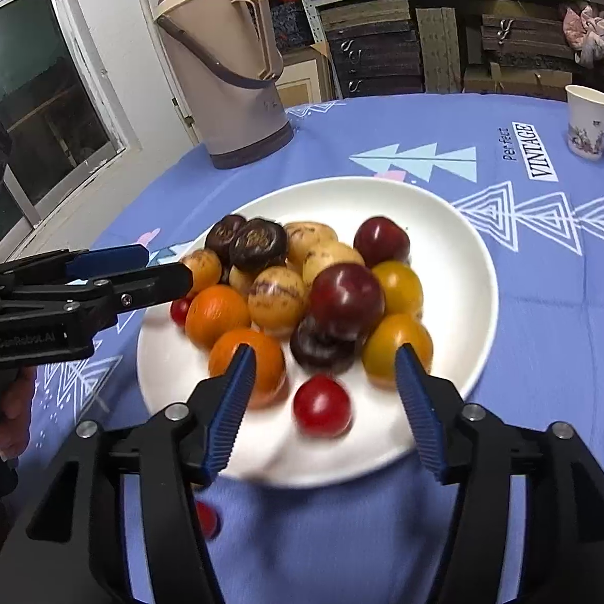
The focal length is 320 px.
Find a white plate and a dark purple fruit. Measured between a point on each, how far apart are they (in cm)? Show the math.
White plate: pixel (453, 253), depth ≈ 21.2 cm
Dark purple fruit: pixel (257, 245), depth ≈ 20.7 cm
Gap in the image plane ≈ 13.6 cm
Depth gap = 21.2 - 20.7 = 0.5 cm
Distance = √(gap in the image plane² + depth gap²) = √(13.6² + 0.5²) = 13.6 cm
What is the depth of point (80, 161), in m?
1.077
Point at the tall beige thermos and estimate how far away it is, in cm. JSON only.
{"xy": [225, 61], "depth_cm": 37.7}
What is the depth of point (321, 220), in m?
0.294
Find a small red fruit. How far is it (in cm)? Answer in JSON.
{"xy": [322, 405], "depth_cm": 14.7}
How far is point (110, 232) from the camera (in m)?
0.453
